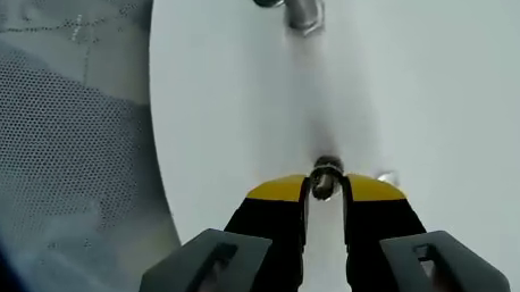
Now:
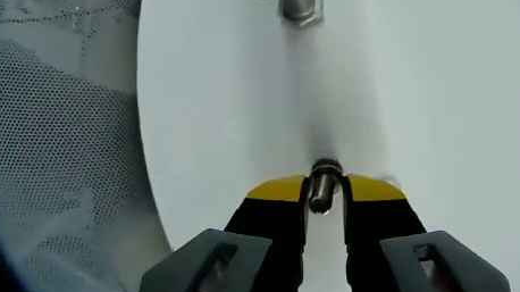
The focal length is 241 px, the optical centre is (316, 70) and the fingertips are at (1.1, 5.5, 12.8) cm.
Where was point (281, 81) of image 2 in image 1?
[286, 84]
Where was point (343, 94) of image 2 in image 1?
[343, 95]
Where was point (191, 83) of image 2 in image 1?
[202, 88]
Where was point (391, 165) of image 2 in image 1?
[391, 164]
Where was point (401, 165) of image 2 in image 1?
[400, 164]
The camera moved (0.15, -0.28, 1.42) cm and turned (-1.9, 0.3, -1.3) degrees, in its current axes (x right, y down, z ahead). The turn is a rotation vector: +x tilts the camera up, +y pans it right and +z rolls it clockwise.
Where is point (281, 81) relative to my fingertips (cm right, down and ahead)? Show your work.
Match in image 1: (286, 84)
Lens distortion: small
Corrected for the turn = (286, 84) rotated by (1.9, -0.3, 1.3) degrees = (285, 75)
Parallax in y = 75 - 81 = -6 px, too small to triangulate
Estimated depth: about 15.3 cm
Right of the camera = (x - centre x) * depth / focal length = (281 - 316) * 15.3 / 241 = -2.2 cm
Down from the camera = (y - centre y) * depth / focal length = (81 - 70) * 15.3 / 241 = 0.7 cm
Offset = (right, down, depth) - fingertips = (-2.2, 0.7, 15.3) - (1.1, 5.5, 12.8) = (-3.3, -4.8, 2.5) cm
Between the fingers? no
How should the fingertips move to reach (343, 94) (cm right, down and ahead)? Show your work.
Match in image 1: (343, 95)
Lens distortion: small
Corrected for the turn = (343, 95) rotated by (1.9, -0.3, 1.3) degrees = (341, 88)
Parallax in y = 88 - 94 = -6 px, too small to triangulate
Estimated depth: about 14.7 cm
Right of the camera = (x - centre x) * depth / focal length = (343 - 316) * 14.7 / 241 = 1.6 cm
Down from the camera = (y - centre y) * depth / focal length = (94 - 70) * 14.7 / 241 = 1.5 cm
Offset = (right, down, depth) - fingertips = (1.6, 1.5, 14.7) - (1.1, 5.5, 12.8) = (0.5, -4.0, 1.9) cm
Between the fingers? no
